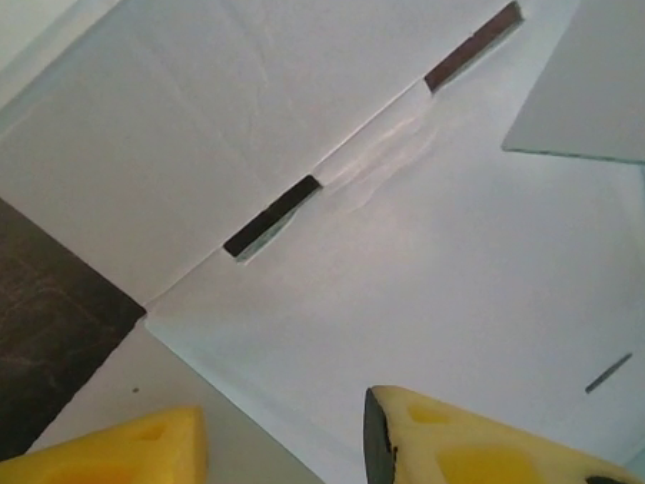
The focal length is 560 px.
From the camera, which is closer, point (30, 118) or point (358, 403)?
point (30, 118)

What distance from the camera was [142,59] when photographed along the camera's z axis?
8.5cm

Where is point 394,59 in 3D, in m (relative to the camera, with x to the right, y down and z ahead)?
(0.013, -0.034, 0.104)

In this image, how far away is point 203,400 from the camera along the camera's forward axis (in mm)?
92

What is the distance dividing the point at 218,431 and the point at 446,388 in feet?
0.267

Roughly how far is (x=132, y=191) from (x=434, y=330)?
0.085m

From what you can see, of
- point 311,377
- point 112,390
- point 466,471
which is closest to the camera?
point 466,471

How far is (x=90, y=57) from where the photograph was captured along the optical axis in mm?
83

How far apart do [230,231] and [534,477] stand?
0.060m

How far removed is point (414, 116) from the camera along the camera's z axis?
0.113 m

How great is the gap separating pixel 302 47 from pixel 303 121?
1.3 cm

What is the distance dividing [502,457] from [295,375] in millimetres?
60

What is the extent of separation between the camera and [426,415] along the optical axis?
79mm

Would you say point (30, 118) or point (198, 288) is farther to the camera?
point (198, 288)

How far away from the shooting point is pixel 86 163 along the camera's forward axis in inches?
3.37

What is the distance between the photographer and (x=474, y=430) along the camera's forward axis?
0.245 feet

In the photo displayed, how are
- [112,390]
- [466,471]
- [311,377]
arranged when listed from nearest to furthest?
[466,471] < [112,390] < [311,377]

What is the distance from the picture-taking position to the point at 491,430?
0.075 meters

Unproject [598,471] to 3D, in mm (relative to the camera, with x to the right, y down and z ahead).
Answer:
(30, 25, 66)

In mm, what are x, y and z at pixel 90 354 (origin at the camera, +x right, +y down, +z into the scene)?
(-48, 23, 114)

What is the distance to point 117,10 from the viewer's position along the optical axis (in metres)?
0.084

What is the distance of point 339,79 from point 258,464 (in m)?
0.067

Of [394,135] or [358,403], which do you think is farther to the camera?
[358,403]
